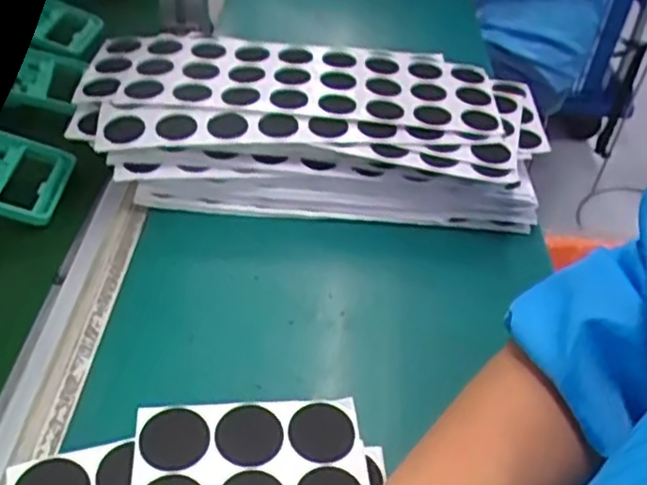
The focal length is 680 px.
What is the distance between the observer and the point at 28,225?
48.9 cm

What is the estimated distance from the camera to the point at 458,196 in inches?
20.18

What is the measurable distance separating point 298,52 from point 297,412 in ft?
1.172

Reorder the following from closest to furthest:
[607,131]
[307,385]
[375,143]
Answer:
[307,385]
[375,143]
[607,131]

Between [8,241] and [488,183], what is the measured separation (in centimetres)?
34.5

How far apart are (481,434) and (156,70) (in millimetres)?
392

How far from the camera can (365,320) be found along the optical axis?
45.0 cm

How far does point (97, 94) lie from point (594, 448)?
0.425 meters

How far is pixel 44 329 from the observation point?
0.427 m

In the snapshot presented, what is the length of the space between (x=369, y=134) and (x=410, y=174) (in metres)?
0.045

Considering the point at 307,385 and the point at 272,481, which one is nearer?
the point at 272,481

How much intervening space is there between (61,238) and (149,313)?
0.110 m

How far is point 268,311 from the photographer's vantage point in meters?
0.451

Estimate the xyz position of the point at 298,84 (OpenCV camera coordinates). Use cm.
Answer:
(-2.1, -13.2, 57.0)

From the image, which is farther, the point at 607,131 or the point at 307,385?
the point at 607,131

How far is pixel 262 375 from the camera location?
408 mm

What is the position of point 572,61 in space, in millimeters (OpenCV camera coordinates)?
(448, -326, 1233)

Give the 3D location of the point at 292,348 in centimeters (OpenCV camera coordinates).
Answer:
(-1.9, 6.6, 42.9)

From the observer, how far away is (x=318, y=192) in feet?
1.679

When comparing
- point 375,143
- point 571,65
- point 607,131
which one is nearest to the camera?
point 375,143

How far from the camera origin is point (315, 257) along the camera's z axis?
488 millimetres

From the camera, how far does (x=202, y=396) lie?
39.4 cm
